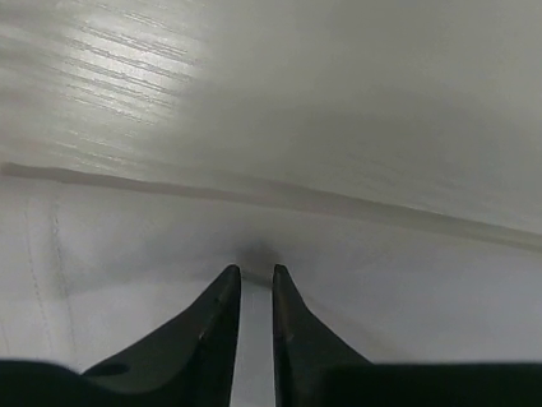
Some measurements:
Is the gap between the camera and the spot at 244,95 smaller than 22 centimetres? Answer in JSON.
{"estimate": true}

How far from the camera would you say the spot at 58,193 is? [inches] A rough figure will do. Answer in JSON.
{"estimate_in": 6}

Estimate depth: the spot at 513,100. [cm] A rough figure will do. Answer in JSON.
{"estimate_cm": 14}

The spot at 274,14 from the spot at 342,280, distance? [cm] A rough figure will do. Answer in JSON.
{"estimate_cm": 8}

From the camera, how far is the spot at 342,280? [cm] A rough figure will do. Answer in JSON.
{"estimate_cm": 16}

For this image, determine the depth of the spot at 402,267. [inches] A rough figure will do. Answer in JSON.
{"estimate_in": 6}

